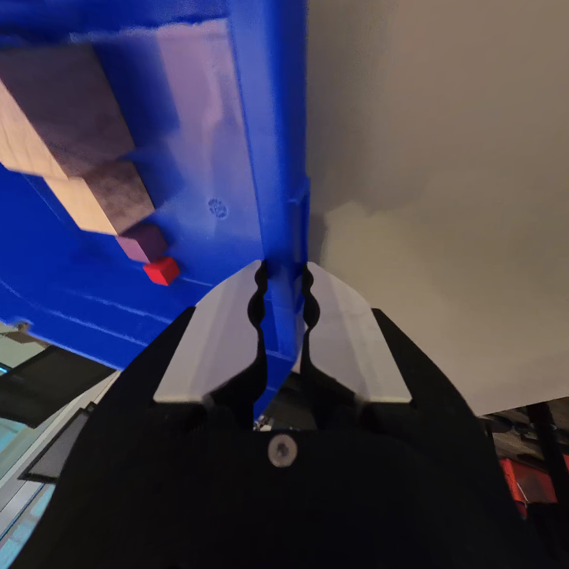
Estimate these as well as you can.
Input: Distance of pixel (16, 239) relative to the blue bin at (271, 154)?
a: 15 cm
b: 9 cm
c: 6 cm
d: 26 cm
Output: d
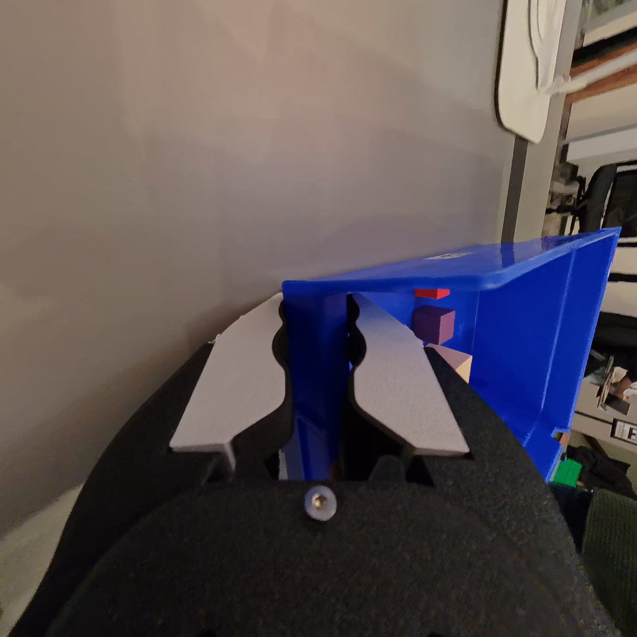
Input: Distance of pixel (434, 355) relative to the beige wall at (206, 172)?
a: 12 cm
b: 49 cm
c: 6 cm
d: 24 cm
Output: a
